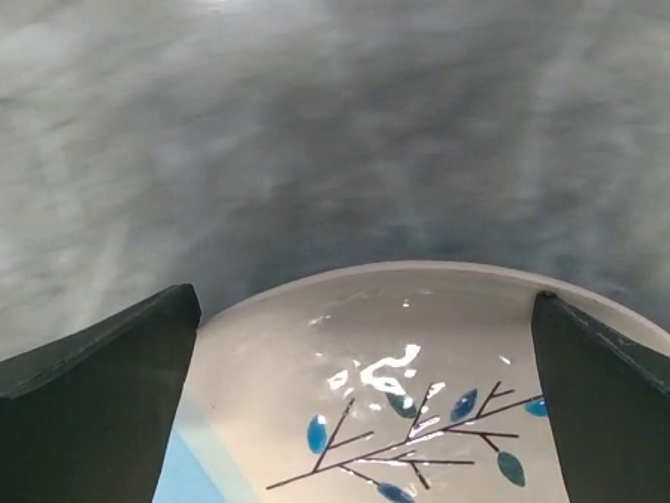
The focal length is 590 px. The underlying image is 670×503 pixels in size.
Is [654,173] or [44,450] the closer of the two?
[44,450]

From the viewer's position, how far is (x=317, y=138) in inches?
6.69

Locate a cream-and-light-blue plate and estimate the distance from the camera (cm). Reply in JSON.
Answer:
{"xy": [391, 366], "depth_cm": 16.6}

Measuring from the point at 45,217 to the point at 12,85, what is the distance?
4.0 centimetres

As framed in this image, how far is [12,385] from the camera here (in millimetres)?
89

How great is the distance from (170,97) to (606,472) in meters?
0.14

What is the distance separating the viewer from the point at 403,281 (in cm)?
15.5

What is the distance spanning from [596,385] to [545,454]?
0.250 ft

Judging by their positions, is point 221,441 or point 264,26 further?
point 221,441

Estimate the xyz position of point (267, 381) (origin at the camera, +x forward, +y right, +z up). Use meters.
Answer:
(0.171, -0.019, -0.037)

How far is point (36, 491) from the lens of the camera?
88 millimetres

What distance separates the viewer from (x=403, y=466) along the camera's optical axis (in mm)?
178

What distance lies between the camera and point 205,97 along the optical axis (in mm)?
166

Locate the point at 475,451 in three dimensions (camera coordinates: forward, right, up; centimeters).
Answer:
(17.2, 4.2, -6.0)

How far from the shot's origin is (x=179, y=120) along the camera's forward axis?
0.557ft

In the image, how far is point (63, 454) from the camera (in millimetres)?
94

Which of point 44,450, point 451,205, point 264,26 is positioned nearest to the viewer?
point 44,450

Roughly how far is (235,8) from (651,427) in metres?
0.14
